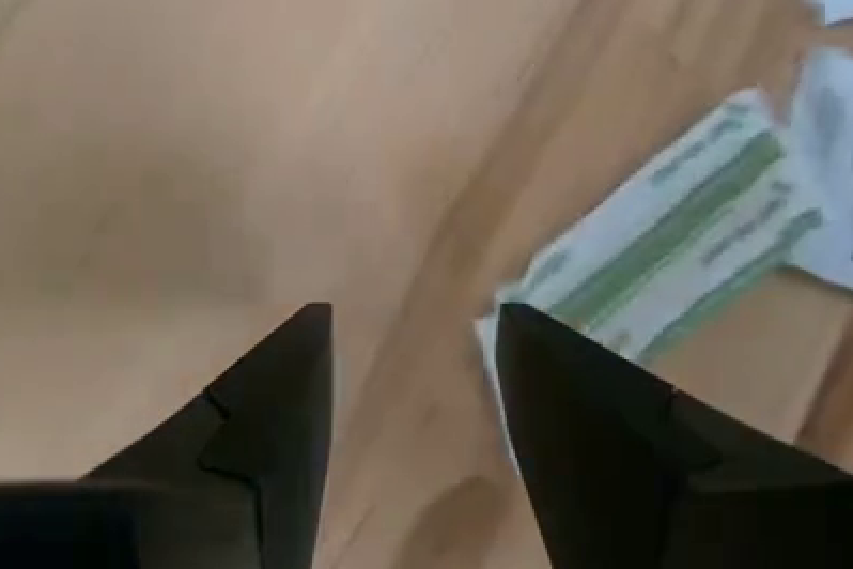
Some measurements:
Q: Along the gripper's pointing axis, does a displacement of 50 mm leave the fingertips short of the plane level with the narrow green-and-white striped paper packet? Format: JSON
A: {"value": false}
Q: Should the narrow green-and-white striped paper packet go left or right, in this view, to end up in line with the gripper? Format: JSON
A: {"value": "left"}
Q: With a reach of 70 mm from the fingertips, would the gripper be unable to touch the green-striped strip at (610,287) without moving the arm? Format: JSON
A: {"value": false}
